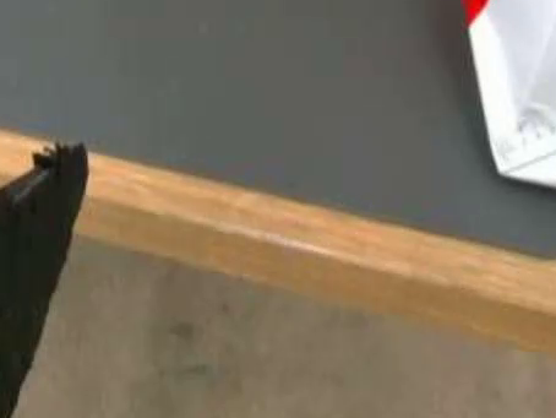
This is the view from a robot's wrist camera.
1. Depth estimate for the surface at (162,125), please. Tell me briefly.
24.2 centimeters from the camera.
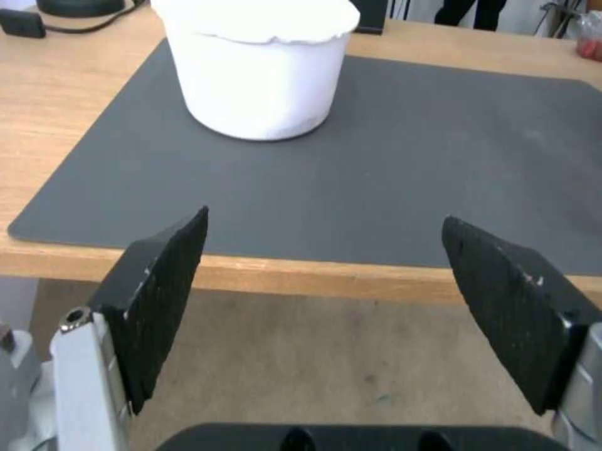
2. Depth estimate for the surface at (429,352), please. Tell me briefly.
104.9 centimeters from the camera.
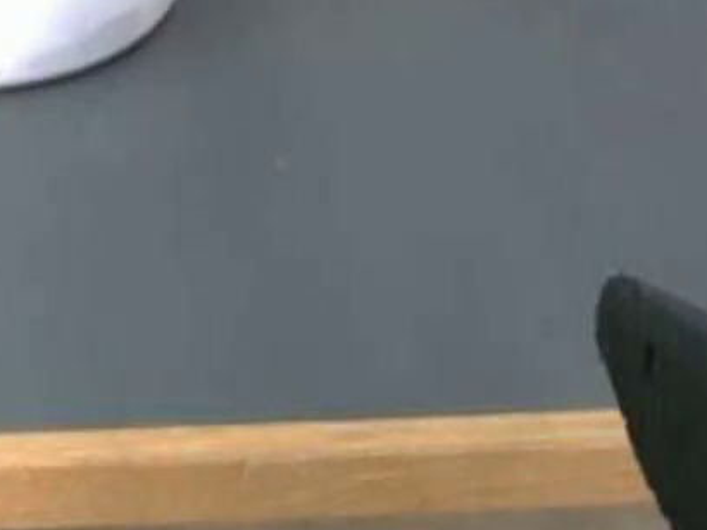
3. Depth estimate for the surface at (604,75), please. Tell me briefly.
40.2 centimeters from the camera.
